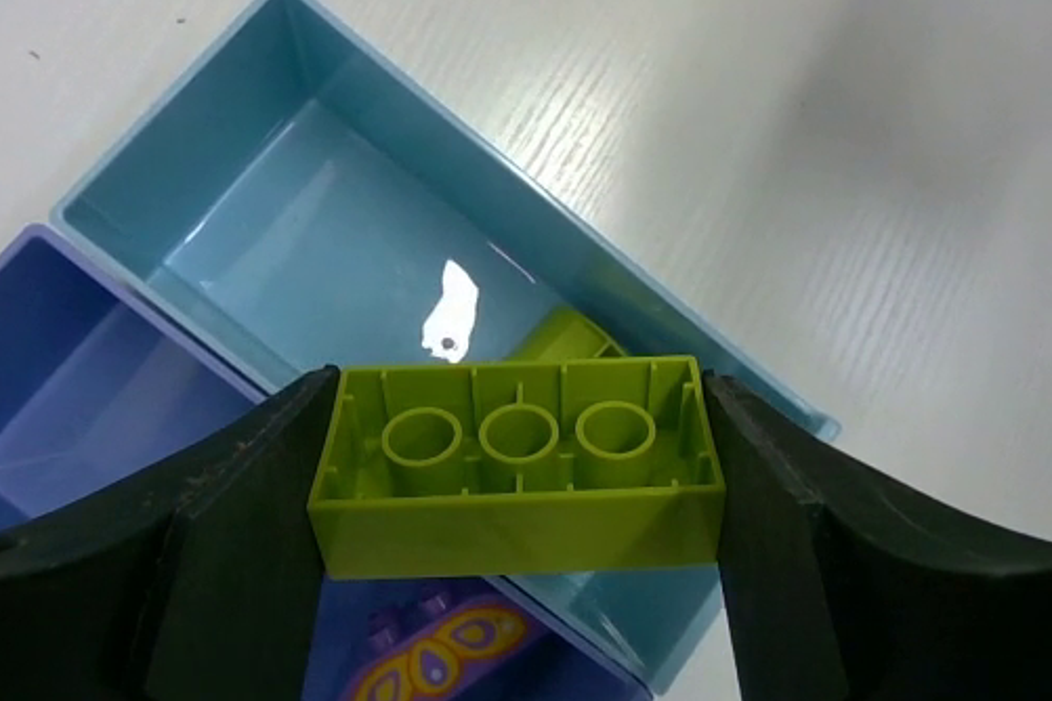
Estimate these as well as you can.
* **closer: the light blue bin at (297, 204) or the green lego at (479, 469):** the green lego
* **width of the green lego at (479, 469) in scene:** 0.035 meters
